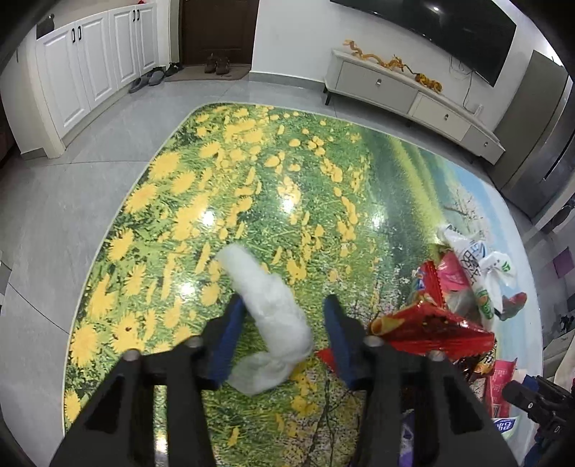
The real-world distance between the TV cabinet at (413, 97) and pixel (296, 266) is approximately 1.729 m.
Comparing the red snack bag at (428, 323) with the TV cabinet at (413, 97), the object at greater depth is the TV cabinet.
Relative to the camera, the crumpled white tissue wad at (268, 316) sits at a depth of 0.110 m.
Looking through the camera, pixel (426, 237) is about 0.182 m away.
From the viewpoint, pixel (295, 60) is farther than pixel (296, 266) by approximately 1.130 m.
